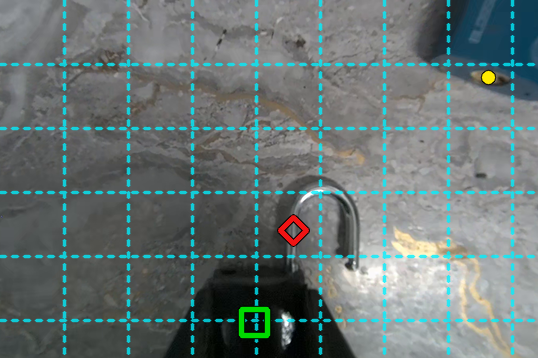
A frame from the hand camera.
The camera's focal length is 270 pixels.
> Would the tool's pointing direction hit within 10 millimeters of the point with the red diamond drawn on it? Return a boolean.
False
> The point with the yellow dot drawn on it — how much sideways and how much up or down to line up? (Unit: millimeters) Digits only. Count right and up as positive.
(77, 71)
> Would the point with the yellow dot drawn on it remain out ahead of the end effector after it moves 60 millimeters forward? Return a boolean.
False
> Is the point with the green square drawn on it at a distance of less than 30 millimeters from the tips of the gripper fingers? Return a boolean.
True
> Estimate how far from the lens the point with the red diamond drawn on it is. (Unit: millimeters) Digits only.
99
